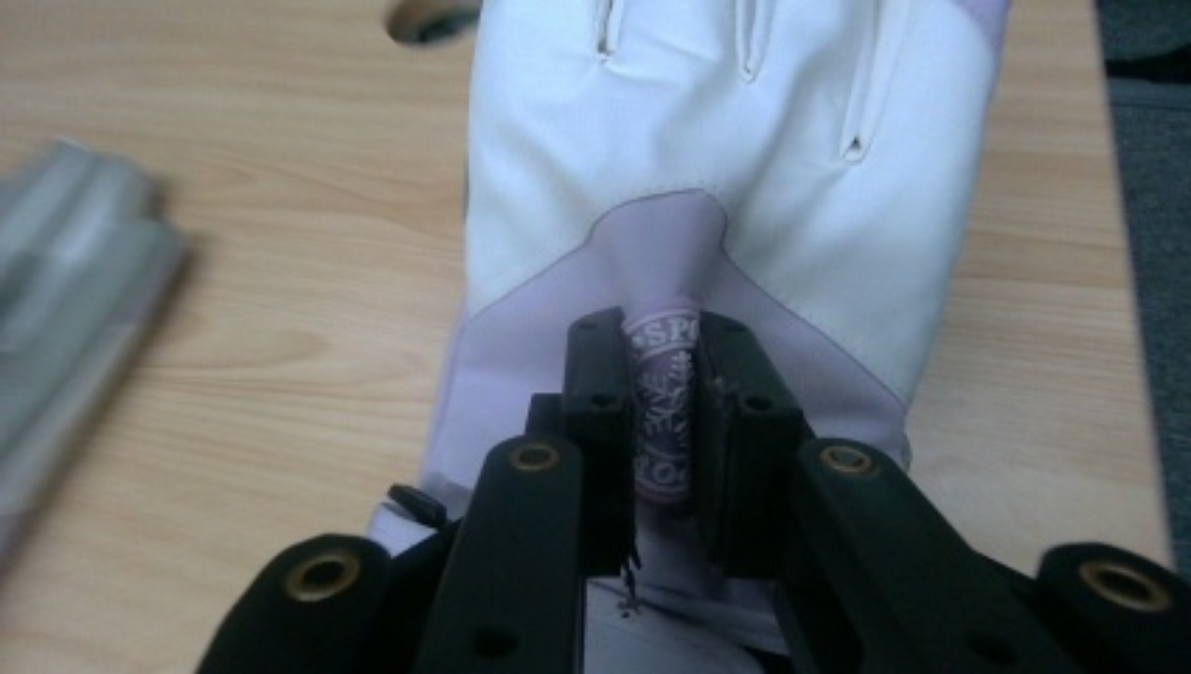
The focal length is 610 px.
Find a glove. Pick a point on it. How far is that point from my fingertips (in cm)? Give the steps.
Where the fingertips would meet: pixel (642, 372), depth ≈ 11.2 cm
Glove: pixel (726, 147), depth ≈ 10.2 cm
Ahead = object depth - fingertip depth = 10.2 - 11.2 = -1.0 cm
Right of the fingertips ≈ 1.3 cm
Down from the fingertips ≈ -3.8 cm
Total distance = sqrt(ahead^2 + right^2 + down^2) = sqrt((-1.0)^2 + 1.3^2 + (-3.8)^2) = 4.1 cm
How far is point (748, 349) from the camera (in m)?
0.09
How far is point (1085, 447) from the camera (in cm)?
14.4
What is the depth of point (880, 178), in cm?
11.0
